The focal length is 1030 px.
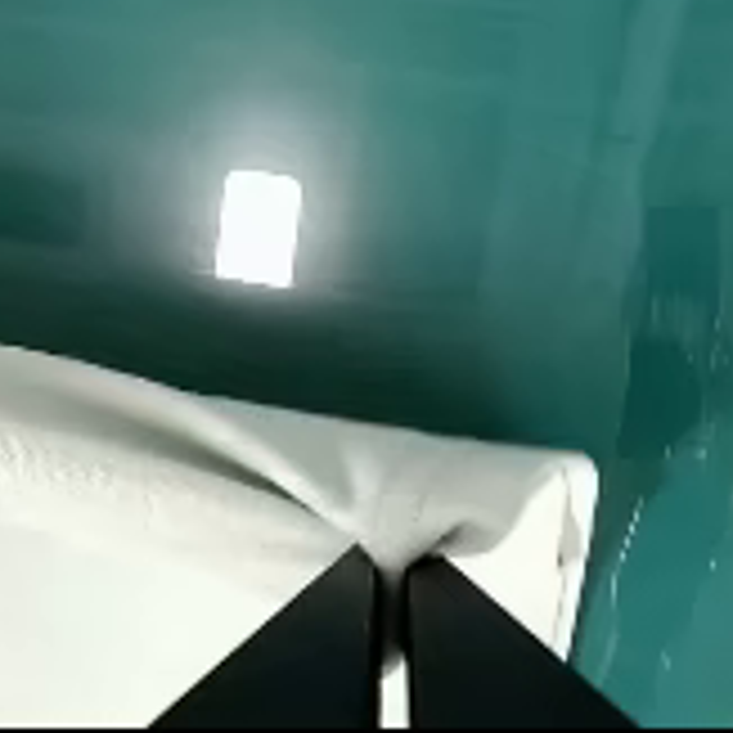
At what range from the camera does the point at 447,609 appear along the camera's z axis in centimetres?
13.4

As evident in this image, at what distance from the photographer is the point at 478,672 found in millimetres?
115

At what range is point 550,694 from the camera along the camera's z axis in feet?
0.358

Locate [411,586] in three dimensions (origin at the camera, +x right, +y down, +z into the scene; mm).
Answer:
(6, 31, 143)

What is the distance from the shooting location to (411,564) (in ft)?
0.497

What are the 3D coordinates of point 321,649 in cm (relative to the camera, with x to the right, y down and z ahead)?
(-0.5, 3.4, 12.1)

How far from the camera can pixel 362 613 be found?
0.134m

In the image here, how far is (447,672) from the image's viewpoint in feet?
0.382

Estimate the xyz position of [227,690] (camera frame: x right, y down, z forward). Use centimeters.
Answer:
(-1.5, 3.5, 11.1)

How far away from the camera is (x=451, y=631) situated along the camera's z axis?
12.7cm

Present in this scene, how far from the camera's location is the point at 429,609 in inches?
5.30

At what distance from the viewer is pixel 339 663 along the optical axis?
4.68 inches
